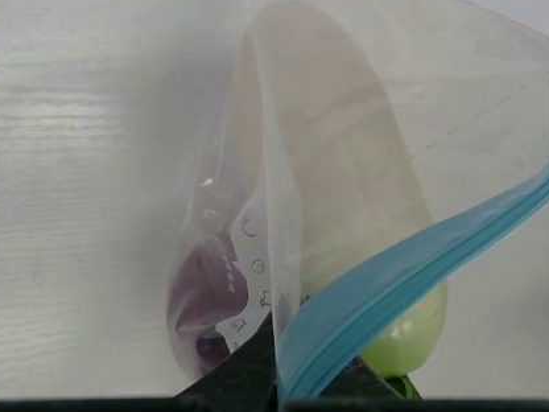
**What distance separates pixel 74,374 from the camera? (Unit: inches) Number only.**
9.5

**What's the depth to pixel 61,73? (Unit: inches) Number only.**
8.6

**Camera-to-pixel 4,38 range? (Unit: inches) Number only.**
8.4

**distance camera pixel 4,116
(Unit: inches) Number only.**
8.6

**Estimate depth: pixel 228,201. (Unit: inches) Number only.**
8.8

